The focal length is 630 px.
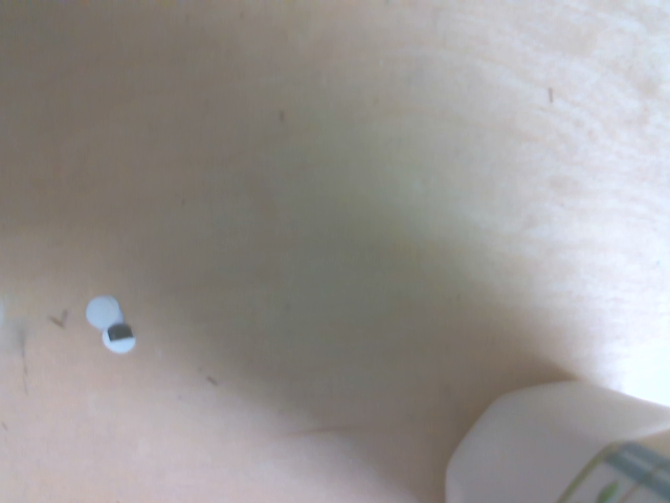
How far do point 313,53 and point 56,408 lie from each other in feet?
0.401

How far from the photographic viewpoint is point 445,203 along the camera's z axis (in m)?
0.177

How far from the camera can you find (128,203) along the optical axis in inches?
6.87

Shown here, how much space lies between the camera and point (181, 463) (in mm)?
185

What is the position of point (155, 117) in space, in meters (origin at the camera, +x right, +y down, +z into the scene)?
(-0.049, -0.034, 0.171)

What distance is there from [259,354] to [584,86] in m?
0.117

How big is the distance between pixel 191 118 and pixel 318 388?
8.3cm

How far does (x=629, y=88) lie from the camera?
175 millimetres

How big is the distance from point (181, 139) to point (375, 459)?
10.7 centimetres

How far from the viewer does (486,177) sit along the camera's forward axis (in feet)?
0.578

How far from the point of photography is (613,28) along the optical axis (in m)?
0.172

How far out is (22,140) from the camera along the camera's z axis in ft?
0.561

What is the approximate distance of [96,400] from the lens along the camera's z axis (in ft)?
0.596

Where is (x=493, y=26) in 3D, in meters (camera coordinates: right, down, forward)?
(0.042, -0.059, 0.171)

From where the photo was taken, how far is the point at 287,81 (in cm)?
17.1

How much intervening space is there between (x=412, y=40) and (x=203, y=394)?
11.4 cm

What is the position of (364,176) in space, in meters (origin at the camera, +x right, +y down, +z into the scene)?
(0.008, -0.019, 0.175)
